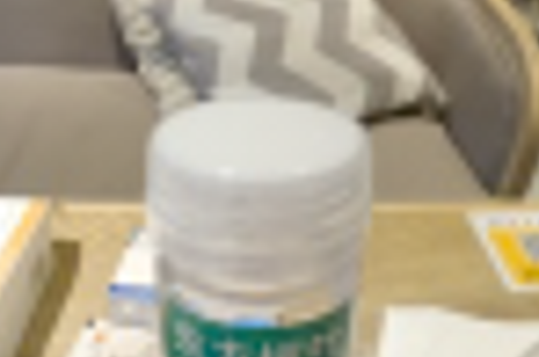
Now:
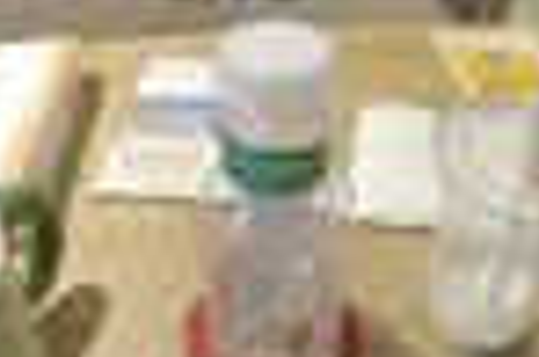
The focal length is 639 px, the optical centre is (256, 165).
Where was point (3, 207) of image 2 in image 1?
out of view
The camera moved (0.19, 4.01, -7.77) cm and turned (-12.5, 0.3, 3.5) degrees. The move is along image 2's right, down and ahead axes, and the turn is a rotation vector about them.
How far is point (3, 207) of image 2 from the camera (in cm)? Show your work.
Match in image 1: out of view, so can't triangulate
Depth by eye ≈ 25.7 cm
